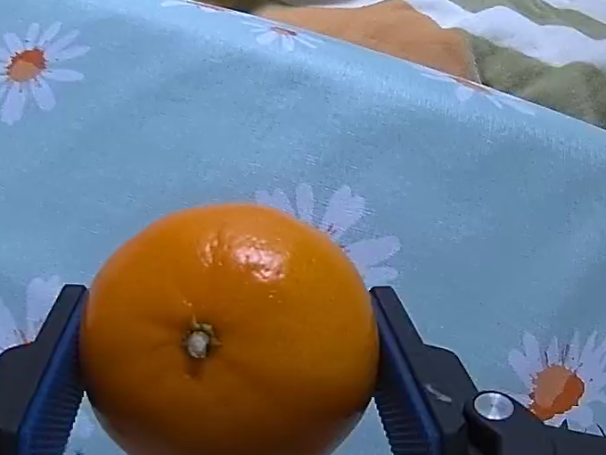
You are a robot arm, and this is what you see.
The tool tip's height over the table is 4.2 cm.
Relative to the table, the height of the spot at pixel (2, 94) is 0.0 cm.
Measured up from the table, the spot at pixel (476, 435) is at 8.9 cm.
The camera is 17.2 cm above the table.
